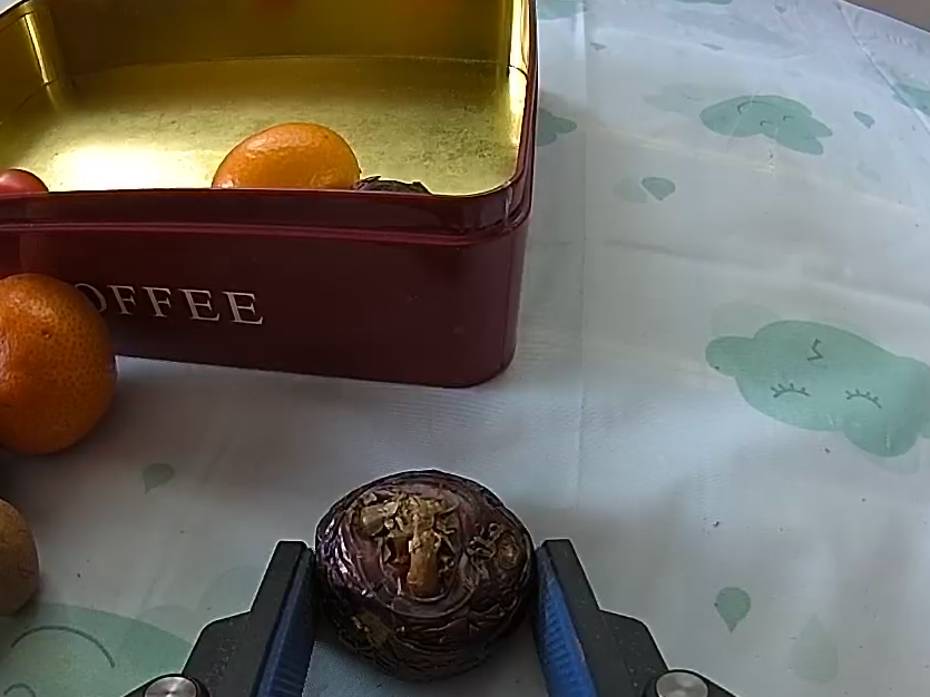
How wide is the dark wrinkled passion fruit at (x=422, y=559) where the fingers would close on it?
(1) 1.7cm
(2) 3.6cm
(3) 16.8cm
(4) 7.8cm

2

